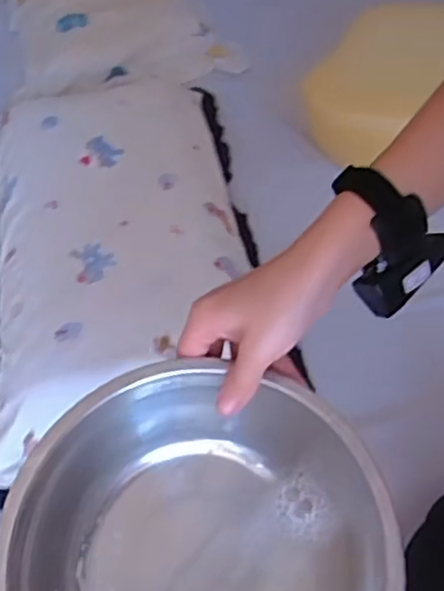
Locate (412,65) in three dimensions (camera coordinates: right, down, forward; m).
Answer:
(0.299, -0.361, 1.023)

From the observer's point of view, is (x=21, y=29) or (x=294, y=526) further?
(x=21, y=29)

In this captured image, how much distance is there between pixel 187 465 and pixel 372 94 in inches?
28.25

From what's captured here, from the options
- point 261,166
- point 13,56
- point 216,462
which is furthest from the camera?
point 13,56

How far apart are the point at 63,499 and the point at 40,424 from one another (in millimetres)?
466

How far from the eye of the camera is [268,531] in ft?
1.509

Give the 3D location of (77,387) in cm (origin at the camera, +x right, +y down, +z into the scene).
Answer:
(-17.8, 11.2, 86.3)

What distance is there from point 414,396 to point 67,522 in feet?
2.028

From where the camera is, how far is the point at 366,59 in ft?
3.371

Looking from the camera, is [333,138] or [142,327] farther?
[333,138]

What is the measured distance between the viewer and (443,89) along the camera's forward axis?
16.42 inches

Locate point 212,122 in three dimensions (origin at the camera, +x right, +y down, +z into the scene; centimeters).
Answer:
(-1.6, -32.8, 126.7)

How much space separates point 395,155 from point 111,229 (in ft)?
2.156

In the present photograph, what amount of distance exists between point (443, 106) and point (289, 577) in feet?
1.028

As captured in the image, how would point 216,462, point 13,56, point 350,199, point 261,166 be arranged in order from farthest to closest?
1. point 13,56
2. point 261,166
3. point 216,462
4. point 350,199

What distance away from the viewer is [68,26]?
141.9 centimetres

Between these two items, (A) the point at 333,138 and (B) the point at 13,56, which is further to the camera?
(B) the point at 13,56

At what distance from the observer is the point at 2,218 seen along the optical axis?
109.0 cm

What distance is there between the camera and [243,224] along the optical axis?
3.703 feet

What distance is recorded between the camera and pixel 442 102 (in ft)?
1.358

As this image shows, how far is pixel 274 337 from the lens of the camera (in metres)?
0.417

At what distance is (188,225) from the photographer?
101.9 cm

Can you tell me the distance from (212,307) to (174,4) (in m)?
1.186
